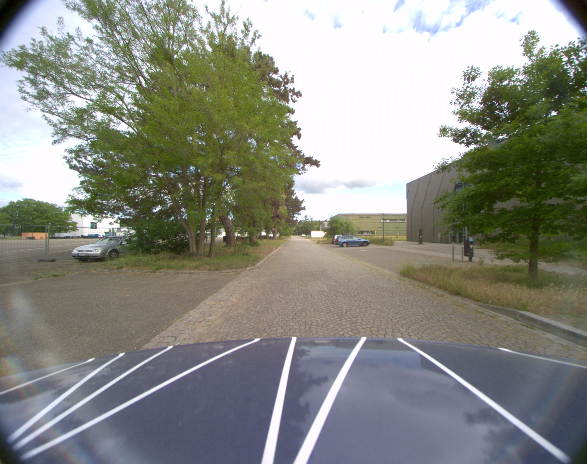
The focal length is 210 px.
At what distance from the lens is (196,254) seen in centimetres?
1130

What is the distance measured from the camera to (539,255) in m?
6.87

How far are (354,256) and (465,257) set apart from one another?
7163mm

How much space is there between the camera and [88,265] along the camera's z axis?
1098 centimetres

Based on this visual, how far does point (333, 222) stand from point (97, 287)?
3376 cm

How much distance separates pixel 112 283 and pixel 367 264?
1197 centimetres

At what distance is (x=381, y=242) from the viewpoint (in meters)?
29.0

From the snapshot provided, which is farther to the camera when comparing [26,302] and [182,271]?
[182,271]

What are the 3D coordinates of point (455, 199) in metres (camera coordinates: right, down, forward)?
(5.06, -1.09, 6.49)

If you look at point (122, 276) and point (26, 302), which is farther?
point (122, 276)

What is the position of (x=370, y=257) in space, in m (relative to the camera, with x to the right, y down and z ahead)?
(5.79, 1.79, 15.69)

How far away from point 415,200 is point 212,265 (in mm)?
33698

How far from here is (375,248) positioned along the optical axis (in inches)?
922

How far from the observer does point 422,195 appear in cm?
3116

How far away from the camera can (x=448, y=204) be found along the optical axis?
20.7 ft

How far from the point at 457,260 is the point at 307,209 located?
39511mm

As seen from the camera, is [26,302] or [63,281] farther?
[63,281]

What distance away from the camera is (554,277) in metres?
7.59

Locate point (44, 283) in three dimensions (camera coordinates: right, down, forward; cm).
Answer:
(-881, 174, 726)

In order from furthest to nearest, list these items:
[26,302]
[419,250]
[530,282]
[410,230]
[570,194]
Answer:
[410,230]
[419,250]
[530,282]
[26,302]
[570,194]

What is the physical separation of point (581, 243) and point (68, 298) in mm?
14496

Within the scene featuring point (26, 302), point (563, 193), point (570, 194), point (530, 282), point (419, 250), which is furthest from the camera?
point (419, 250)

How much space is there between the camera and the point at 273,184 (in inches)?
305
